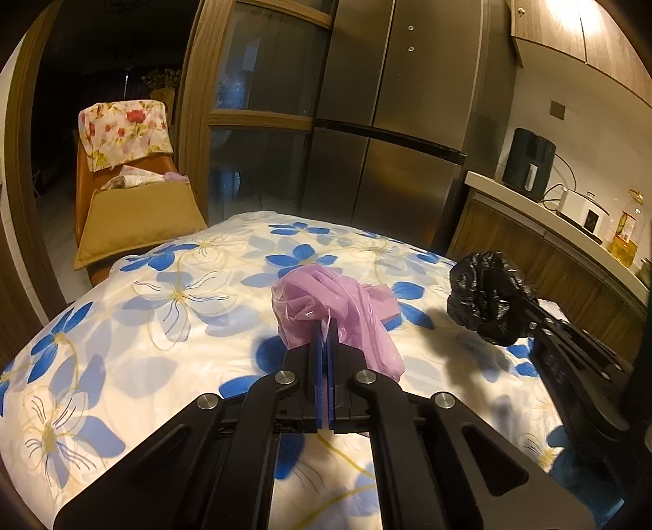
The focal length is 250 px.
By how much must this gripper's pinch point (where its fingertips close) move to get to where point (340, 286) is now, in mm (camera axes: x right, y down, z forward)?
(9, -24, 6)

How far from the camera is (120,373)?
0.398ft

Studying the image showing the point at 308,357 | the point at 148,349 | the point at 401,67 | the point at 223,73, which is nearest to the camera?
the point at 308,357

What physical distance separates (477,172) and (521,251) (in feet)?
1.203

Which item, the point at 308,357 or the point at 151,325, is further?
the point at 151,325

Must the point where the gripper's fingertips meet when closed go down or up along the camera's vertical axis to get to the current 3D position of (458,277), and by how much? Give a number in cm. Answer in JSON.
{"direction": "up", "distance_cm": 2.5}

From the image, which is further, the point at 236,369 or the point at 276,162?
the point at 276,162

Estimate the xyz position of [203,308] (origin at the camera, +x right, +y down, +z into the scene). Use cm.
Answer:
(-10.6, 3.7, 20.3)

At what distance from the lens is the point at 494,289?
17.4 cm

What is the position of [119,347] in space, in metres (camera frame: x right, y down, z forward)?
(-0.155, 0.061, 0.136)

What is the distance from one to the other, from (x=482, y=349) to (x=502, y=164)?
1264 mm

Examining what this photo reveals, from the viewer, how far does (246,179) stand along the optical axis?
3.564ft

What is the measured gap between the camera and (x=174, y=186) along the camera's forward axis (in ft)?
2.289

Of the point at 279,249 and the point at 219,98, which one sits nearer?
the point at 279,249

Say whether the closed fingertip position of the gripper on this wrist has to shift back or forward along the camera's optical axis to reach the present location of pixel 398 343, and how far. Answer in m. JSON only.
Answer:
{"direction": "forward", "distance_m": 0.090}

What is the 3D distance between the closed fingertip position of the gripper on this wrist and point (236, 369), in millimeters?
79

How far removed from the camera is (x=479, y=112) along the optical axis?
23.79 inches

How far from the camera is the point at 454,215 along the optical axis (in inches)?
31.89

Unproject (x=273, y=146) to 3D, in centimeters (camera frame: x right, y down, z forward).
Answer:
(-24.0, -56.7, 107.4)

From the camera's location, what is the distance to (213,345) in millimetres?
173

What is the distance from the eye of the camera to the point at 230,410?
0.225 ft

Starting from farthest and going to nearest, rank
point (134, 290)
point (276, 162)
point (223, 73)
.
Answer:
point (276, 162)
point (223, 73)
point (134, 290)

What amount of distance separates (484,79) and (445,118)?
23.1 cm

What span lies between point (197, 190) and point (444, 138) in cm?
95.1

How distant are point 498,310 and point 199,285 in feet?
0.886

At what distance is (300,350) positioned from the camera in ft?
0.327

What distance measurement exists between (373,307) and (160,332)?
16.1cm
